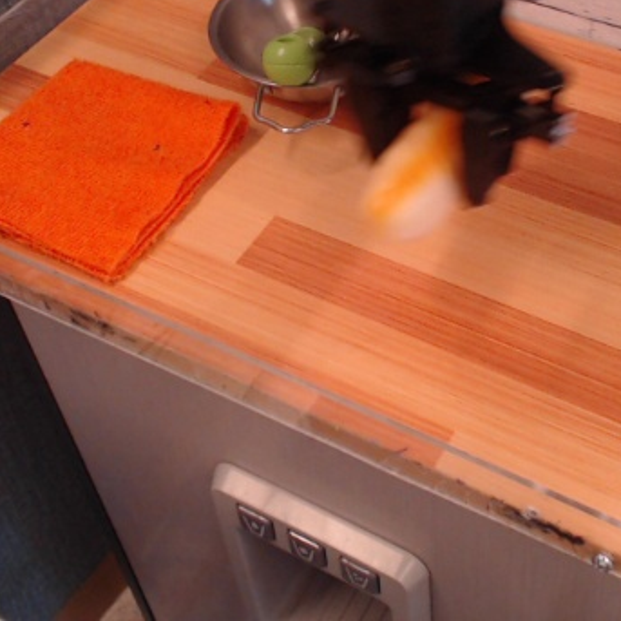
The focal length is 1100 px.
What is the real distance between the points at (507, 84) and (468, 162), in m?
0.03
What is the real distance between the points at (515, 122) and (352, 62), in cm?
6.6
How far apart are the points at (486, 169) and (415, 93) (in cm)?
3.9
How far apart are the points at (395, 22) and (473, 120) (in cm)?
4.4
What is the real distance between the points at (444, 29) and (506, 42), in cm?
2.8
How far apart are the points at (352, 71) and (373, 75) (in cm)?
0.9
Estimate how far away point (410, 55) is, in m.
0.39
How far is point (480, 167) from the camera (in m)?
0.40
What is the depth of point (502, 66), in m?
0.38
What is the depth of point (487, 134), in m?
0.39
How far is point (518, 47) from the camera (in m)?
0.39
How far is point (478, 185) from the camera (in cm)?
41.3
